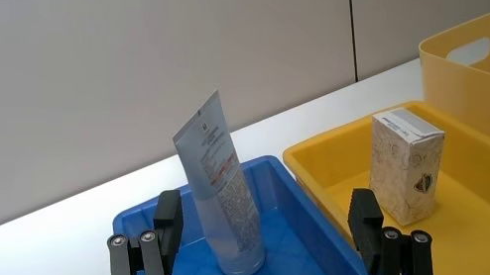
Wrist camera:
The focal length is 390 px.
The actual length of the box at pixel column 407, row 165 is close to 4.4 in.
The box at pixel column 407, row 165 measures 2.7 in across.
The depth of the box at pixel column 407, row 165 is 13.8 in.
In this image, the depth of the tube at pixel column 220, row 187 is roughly 12.2 in.
